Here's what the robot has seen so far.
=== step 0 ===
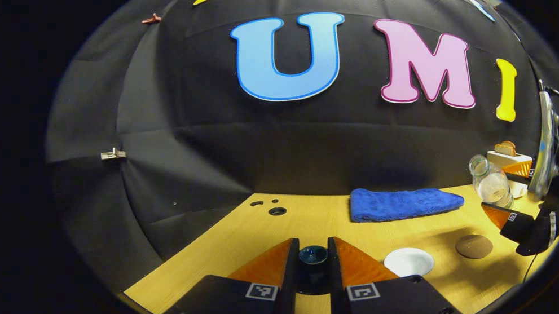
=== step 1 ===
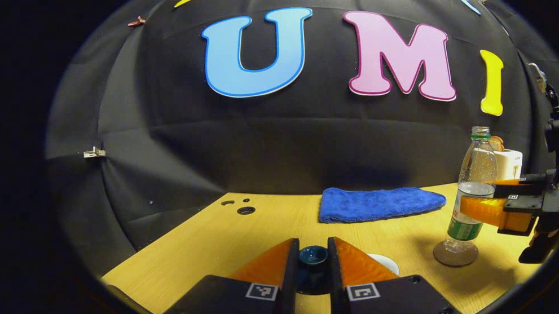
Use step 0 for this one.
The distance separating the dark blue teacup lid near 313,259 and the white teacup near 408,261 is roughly 216mm.
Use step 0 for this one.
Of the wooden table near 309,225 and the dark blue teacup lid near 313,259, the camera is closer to the dark blue teacup lid.
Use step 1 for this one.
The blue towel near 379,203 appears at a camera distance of 409mm.
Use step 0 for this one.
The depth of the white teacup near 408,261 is 183mm.
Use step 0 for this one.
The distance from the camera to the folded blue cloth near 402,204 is 403mm.
